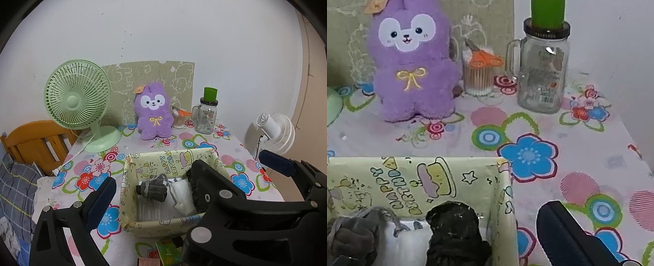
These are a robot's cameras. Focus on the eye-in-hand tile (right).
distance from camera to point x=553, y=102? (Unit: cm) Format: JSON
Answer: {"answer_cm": 47.0}
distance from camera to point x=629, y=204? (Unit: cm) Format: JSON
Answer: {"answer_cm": 34.7}
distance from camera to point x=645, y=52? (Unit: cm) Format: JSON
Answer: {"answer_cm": 60.3}
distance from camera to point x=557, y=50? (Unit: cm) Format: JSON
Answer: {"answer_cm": 42.5}
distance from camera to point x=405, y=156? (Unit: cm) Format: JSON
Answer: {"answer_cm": 41.0}
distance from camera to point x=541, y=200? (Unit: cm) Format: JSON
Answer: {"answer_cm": 35.4}
